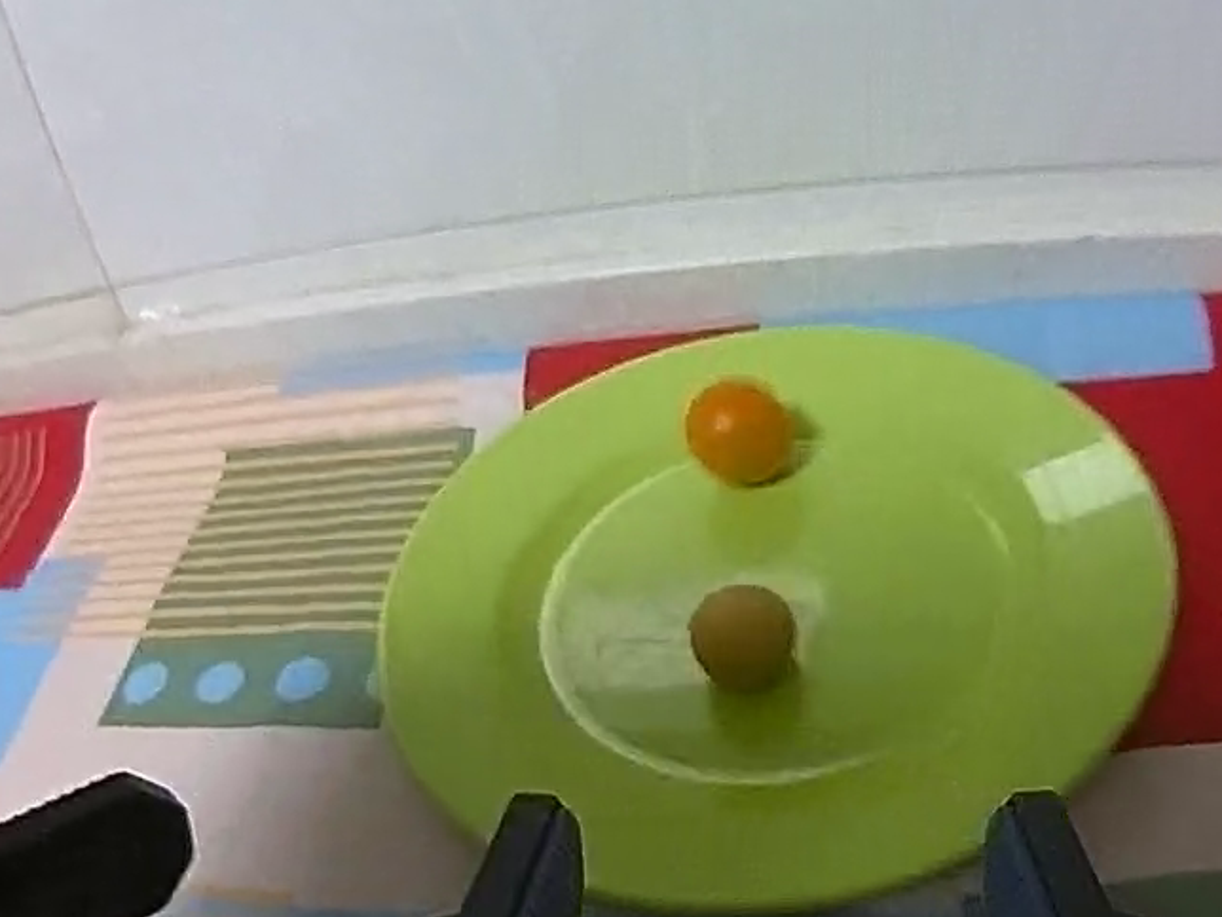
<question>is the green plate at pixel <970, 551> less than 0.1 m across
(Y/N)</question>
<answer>N</answer>
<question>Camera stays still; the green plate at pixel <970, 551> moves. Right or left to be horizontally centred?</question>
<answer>Left</answer>
